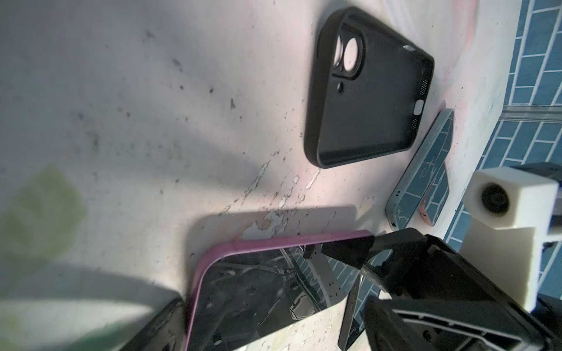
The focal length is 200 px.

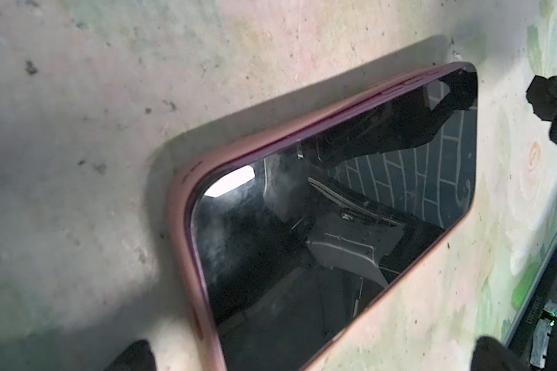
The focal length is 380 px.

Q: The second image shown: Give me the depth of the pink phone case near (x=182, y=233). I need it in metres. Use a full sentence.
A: The camera is separated from the pink phone case near (x=182, y=233) by 0.096 m.
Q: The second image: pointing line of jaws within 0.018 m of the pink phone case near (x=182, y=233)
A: no
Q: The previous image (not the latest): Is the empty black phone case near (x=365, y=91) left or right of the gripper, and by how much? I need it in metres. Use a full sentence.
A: Laterally, the empty black phone case near (x=365, y=91) lies away from the gripper tips by 0.063 m to the right.
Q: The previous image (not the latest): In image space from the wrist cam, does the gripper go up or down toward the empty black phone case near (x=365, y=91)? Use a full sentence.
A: In the camera picture, the vertical way to aim at the empty black phone case near (x=365, y=91) is up.
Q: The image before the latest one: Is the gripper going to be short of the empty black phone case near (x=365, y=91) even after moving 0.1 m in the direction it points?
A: no
